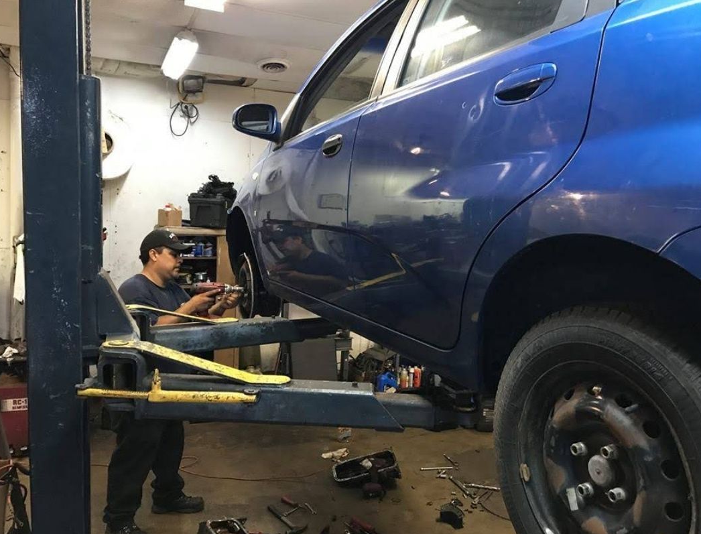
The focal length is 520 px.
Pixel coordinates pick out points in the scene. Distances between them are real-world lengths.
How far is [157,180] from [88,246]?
4227mm

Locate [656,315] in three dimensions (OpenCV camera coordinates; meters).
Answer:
(0.57, 0.09, 0.96)

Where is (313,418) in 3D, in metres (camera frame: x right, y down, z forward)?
(-0.11, 0.44, 1.51)

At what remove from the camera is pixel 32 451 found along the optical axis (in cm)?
147

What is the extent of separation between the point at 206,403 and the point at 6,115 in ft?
15.9

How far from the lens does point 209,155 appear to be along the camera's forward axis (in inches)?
226

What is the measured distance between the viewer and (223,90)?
5.81 meters

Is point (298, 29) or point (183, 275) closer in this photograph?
point (298, 29)

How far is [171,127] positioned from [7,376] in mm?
2943

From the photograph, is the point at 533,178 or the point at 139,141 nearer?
the point at 533,178

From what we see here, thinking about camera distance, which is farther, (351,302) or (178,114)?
(178,114)

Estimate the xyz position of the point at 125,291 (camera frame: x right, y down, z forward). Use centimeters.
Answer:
(-119, 13, 275)

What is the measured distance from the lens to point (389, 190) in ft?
4.82

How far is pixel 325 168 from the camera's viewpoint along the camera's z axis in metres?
1.85

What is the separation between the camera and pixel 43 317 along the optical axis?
1481mm

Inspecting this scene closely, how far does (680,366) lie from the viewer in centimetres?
87

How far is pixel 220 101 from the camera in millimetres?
5793

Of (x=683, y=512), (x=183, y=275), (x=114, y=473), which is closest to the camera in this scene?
(x=683, y=512)

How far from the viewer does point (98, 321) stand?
61.6 inches

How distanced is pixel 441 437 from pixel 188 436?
1.87 metres

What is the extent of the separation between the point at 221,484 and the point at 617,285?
8.71ft

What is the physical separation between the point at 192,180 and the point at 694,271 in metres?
5.45

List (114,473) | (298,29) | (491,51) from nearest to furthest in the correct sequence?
1. (491,51)
2. (114,473)
3. (298,29)
